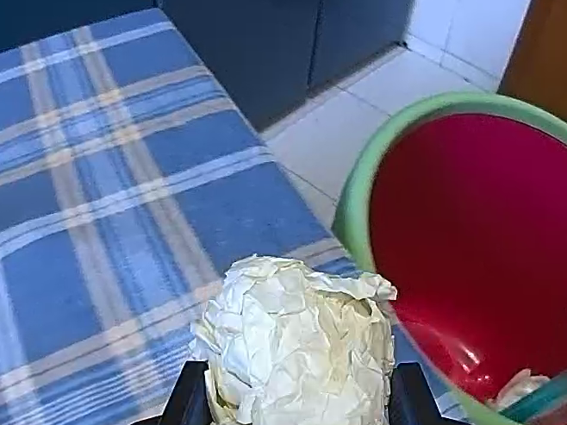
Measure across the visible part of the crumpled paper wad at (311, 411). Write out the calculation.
Physical span ≈ 3.5 cm
Edge pixels: (210, 410), (386, 412)
Span in pixels = √((386 - 210)² + (412 - 410)²) = 176 px
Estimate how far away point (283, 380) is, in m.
0.096
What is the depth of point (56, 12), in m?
0.540
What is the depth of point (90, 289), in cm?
20.9
